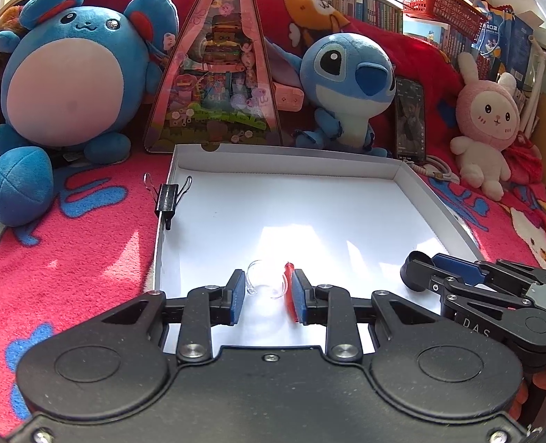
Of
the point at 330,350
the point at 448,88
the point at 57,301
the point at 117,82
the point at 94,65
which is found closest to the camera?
the point at 330,350

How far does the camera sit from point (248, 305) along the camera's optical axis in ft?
0.55

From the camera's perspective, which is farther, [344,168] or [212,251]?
[344,168]

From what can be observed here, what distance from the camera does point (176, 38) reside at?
0.21 metres

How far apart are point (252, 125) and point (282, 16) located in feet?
0.64

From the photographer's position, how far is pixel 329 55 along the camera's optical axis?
0.27m

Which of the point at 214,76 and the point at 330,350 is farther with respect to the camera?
the point at 214,76

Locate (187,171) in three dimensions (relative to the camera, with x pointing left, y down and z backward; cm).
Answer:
(9.2, -5.3, -26.4)

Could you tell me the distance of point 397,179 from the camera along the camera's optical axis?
0.34 m

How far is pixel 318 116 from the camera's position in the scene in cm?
33.3

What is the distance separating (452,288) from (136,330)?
0.565 ft

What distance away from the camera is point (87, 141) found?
23.6cm

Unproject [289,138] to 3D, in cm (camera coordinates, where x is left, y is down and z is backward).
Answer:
(-2.2, -11.1, -33.6)

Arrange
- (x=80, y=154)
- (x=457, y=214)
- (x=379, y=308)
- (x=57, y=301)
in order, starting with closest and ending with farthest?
1. (x=379, y=308)
2. (x=57, y=301)
3. (x=80, y=154)
4. (x=457, y=214)

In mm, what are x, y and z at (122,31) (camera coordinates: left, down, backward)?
(168, -211, -192)

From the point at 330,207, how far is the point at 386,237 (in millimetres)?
67

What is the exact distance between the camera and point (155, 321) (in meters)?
0.08

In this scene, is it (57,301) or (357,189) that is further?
(357,189)

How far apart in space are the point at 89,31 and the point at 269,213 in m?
0.28

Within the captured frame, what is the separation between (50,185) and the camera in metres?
0.18

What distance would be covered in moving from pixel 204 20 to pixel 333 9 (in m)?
0.23

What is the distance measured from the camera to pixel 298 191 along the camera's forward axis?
0.910ft

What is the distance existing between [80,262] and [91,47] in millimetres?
213
